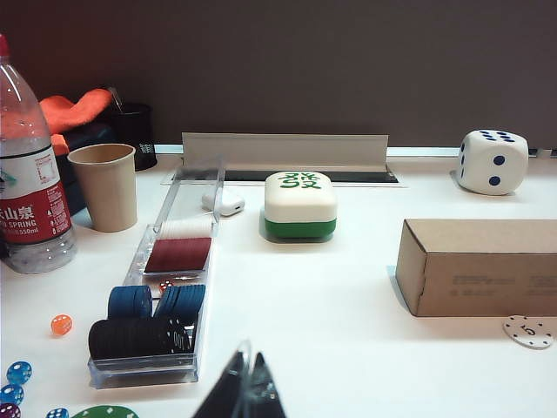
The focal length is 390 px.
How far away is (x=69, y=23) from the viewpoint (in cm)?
64.6

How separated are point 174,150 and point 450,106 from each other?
1.686 feet

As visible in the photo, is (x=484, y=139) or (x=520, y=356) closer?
(x=520, y=356)

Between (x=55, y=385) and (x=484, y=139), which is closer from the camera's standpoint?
(x=55, y=385)

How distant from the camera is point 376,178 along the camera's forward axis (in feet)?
2.16

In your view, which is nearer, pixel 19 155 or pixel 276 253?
pixel 19 155

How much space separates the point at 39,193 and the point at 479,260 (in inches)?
15.98

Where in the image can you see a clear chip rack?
(146, 367)

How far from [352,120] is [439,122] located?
0.16 metres

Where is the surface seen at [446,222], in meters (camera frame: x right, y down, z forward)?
(0.153, 0.012, 0.379)

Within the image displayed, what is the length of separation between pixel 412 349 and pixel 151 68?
0.61 metres

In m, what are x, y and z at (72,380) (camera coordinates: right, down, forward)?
(-0.157, 0.126, 0.292)

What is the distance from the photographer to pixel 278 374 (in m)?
0.30

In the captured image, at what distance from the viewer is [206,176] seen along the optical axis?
0.66 metres

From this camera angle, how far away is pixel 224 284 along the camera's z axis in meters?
0.40

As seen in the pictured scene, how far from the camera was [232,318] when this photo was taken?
13.91 inches

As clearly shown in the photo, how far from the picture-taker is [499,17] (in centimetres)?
64.1

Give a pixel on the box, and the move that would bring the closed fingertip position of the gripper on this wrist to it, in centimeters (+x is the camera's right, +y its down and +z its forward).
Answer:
[478, 266], offset (17.2, 1.0, 24.2)

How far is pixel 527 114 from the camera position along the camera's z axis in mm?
721
